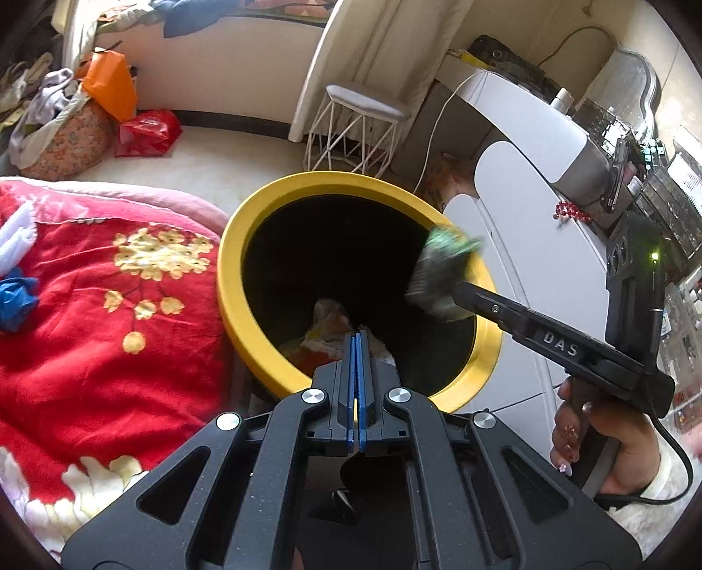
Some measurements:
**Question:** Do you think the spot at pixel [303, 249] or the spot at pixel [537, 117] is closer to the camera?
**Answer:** The spot at pixel [303, 249] sits closer.

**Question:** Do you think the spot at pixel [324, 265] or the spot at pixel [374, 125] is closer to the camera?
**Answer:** The spot at pixel [324, 265] sits closer.

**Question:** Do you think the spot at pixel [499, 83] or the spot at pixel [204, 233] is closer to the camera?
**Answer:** The spot at pixel [204, 233] sits closer.

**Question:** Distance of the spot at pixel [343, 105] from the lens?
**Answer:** Approximately 87 cm.

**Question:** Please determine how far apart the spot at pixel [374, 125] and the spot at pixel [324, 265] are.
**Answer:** It comes to 88 cm.

